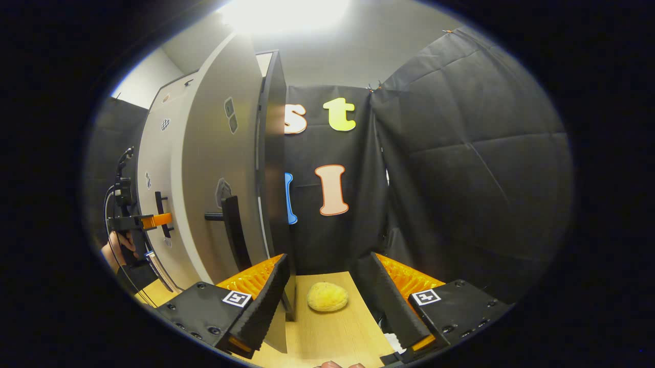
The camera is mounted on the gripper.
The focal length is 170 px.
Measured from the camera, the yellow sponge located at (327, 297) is 51cm away.
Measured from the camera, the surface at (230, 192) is 20cm away.
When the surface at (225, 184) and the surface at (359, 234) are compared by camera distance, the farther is the surface at (359, 234).
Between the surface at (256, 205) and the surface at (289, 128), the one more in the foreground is the surface at (256, 205).
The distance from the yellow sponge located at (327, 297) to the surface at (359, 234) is 51cm.
